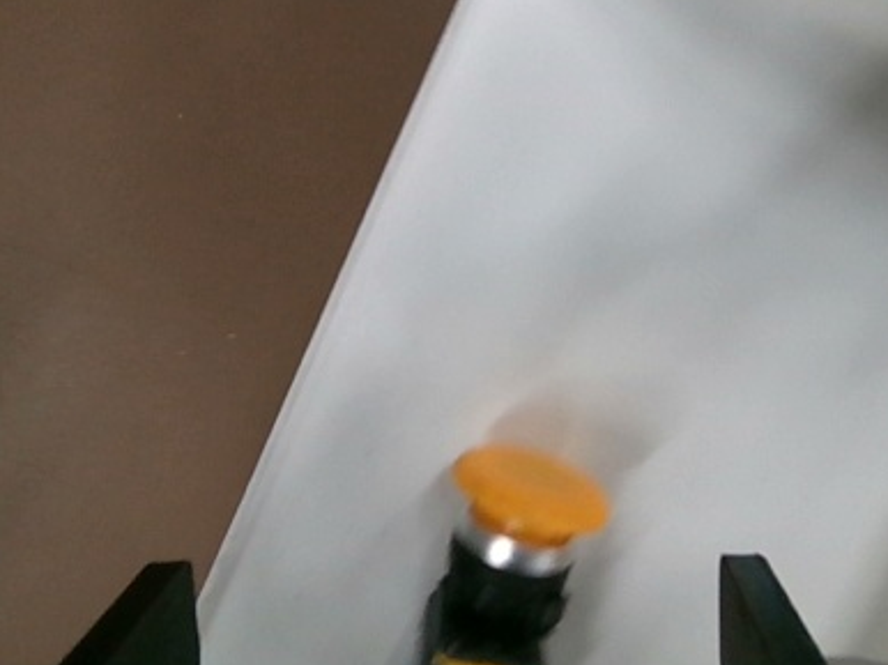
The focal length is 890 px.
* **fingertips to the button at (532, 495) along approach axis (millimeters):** 69
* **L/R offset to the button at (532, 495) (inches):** right 0.6
